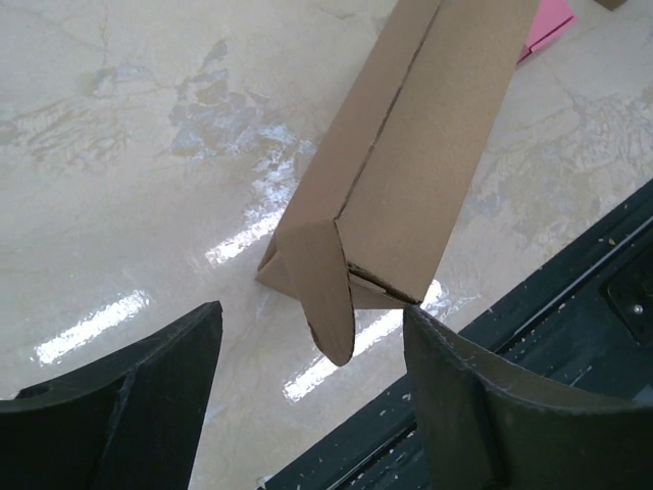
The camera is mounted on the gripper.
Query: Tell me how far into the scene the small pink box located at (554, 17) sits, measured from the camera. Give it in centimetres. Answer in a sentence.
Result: Seen from the camera, the small pink box located at (554, 17) lies at a depth of 41.2cm.
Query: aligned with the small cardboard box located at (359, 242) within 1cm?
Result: no
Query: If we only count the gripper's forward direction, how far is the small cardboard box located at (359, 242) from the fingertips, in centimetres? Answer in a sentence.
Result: Looking down the gripper's axis, the fingertips are behind the small cardboard box located at (359, 242) by 2.5cm.
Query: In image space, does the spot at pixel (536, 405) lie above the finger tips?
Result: No.
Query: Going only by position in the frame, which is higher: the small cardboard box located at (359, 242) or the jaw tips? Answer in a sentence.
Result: The small cardboard box located at (359, 242) is higher in the frame.
